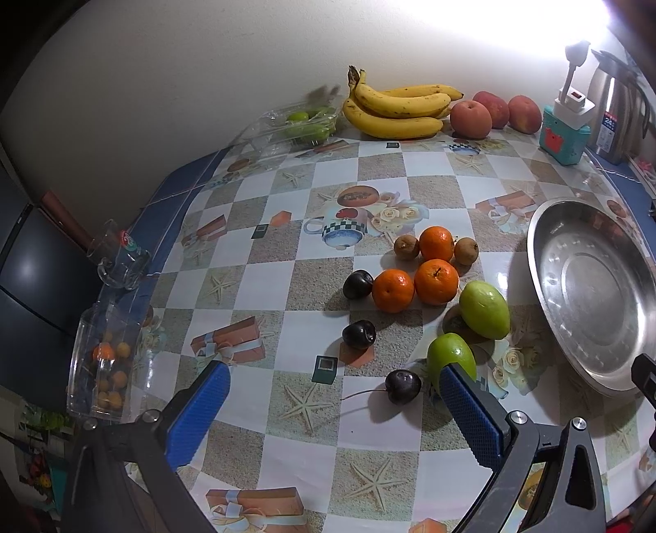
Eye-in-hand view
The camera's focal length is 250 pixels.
Question: Depth reading at the surface at (315, 386)?
1: 357 mm
2: 206 mm
Answer: 2: 206 mm

Question: distance from camera to the surface at (256, 421)?
1: 118 mm
2: 201 mm
3: 342 mm
4: 69 mm
Answer: 2: 201 mm

Question: am i right that the surface at (333, 375) is further from camera than the surface at (285, 265)
1: No
2: Yes
Answer: 1: No

Question: What is the direct line distance between the surface at (256, 421) and the surface at (442, 104)?
1: 496 mm
2: 83 mm
3: 274 mm
4: 151 mm
Answer: 1: 496 mm

Question: If you stretched a string from the surface at (240, 225) straight to the surface at (396, 239), how long would it be?
1: 219 mm
2: 448 mm
Answer: 1: 219 mm

Question: Tell me how far into the scene the surface at (396, 239) sits, measured from the camera.
1: 135 mm
2: 260 mm
3: 37 mm
4: 70 mm
Answer: 2: 260 mm

Question: What's the z-distance of the surface at (442, 104) from the camera?
1: 125 mm
2: 193 mm
3: 298 mm
4: 459 mm
Answer: 3: 298 mm

